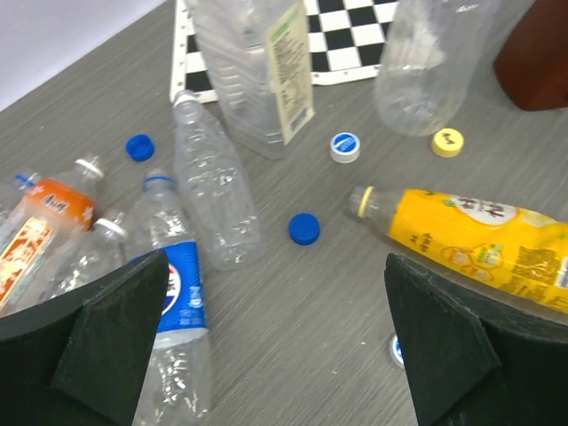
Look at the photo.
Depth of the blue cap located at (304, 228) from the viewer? 36.9 cm
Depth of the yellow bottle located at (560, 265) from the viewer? 27.9 cm
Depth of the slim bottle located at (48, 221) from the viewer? 35.1 cm
